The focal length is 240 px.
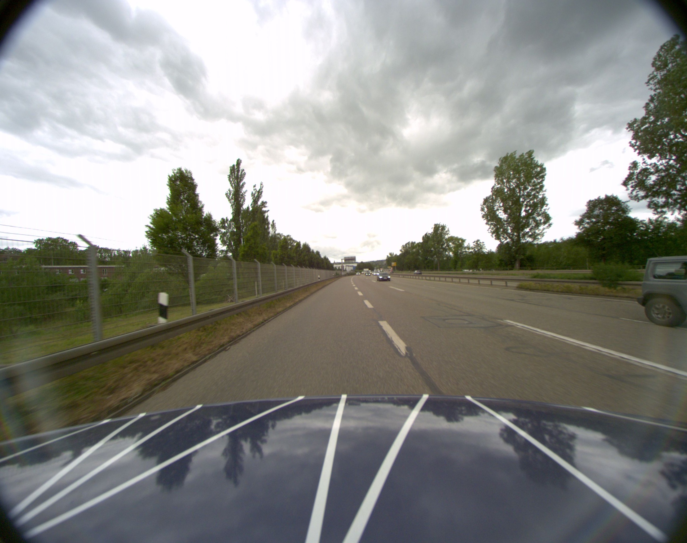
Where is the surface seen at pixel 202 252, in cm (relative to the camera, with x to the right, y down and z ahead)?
(-633, -95, 1070)

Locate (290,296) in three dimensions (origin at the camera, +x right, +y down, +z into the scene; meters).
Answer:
(-3.33, 1.34, 14.94)

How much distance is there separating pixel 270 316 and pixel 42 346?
1398cm

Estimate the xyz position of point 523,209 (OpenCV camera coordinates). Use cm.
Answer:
(3400, -1237, 4585)

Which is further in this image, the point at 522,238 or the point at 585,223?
the point at 522,238

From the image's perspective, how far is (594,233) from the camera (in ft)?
106

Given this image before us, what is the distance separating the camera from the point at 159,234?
9.85m

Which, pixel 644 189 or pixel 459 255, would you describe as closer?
pixel 644 189

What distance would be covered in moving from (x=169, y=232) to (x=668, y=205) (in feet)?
150

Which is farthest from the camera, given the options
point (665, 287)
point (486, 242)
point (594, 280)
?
point (486, 242)

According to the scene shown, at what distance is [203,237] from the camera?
34.8 feet

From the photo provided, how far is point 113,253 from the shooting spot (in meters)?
4.46

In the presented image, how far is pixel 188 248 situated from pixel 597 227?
150 ft

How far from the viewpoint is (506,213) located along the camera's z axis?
157ft

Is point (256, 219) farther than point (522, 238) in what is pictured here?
No

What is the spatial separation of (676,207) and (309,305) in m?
40.6

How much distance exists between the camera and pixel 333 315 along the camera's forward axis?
9597 millimetres

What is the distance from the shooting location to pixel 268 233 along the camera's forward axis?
51.8 m

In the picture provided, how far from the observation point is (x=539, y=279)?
15.1 metres

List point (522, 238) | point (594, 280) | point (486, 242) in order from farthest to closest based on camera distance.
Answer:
point (486, 242), point (522, 238), point (594, 280)

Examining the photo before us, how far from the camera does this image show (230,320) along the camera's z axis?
6783mm

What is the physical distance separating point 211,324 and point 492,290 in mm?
16691

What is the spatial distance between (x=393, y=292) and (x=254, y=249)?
10982 mm
